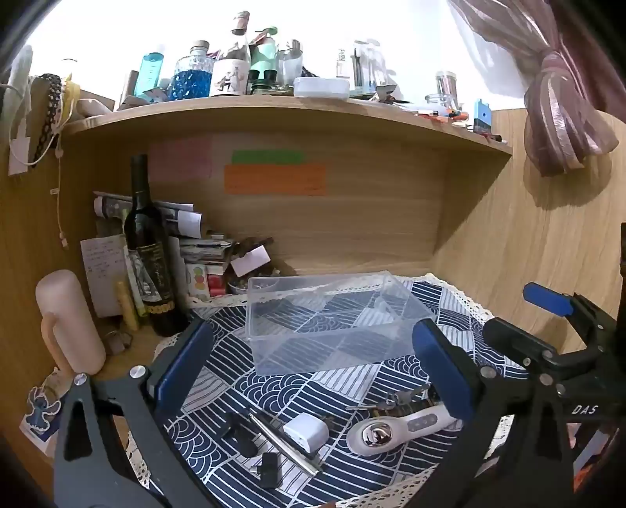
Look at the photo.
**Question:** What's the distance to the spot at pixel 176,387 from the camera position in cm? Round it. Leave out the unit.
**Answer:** 7

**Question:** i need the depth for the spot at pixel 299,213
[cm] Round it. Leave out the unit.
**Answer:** 50

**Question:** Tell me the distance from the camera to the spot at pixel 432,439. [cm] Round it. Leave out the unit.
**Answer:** 18

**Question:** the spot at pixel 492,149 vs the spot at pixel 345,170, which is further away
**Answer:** spot at pixel 345,170

